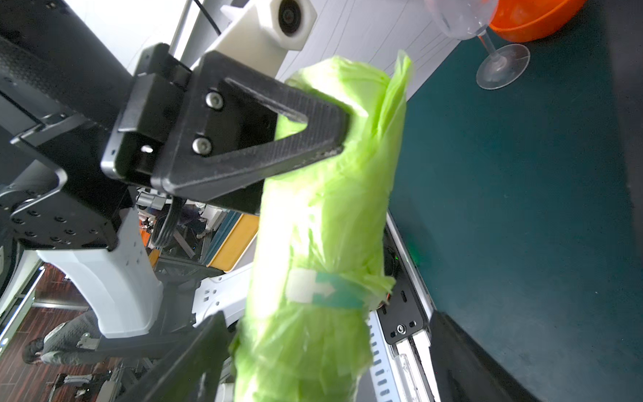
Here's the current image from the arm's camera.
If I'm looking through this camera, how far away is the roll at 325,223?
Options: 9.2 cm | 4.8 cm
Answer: 9.2 cm
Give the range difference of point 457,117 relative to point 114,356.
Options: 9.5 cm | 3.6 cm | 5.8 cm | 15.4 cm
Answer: 9.5 cm
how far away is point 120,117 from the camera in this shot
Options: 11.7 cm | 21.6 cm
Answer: 11.7 cm
